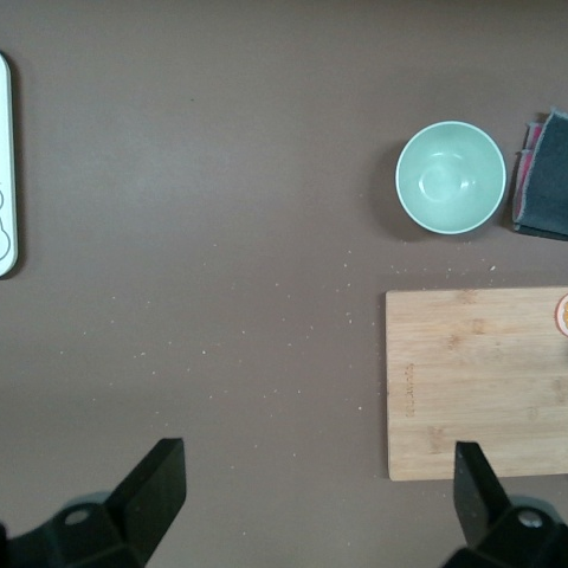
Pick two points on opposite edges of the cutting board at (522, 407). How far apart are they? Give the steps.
True size ≈ 23.6 cm
Opposite edges: (519, 288), (524, 474)
Size in pixels = √((524 − 519)² + (474 − 288)²) = 186 px
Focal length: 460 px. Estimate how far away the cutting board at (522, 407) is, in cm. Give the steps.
Depth = focal length × true size ÷ size in pixels = 460 × 23.6 ÷ 186 = 58.4 cm
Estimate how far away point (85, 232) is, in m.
0.54
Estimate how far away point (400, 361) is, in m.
0.55
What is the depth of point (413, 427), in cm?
56.0
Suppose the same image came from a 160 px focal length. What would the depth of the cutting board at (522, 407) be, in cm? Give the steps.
Depth = focal length × true size ÷ size in pixels = 160 × 23.6 ÷ 186 = 20.3 cm
